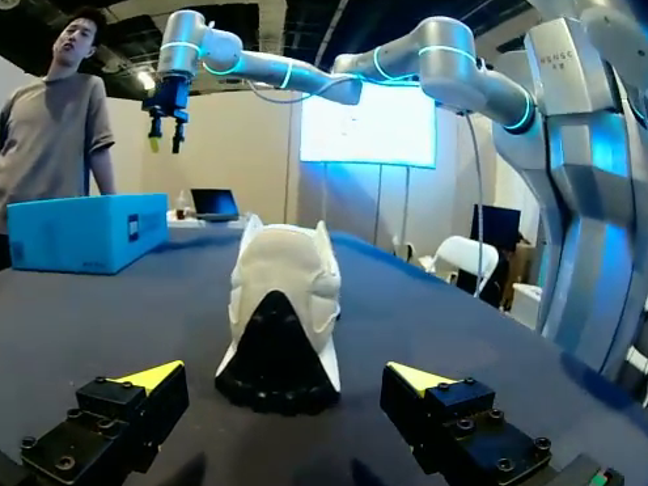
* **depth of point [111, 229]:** 14.5 inches
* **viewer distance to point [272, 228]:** 6.6 inches
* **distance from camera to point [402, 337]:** 11.5 inches
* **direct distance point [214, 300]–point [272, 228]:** 8.8 inches
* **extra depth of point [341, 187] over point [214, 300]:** 79.1 inches
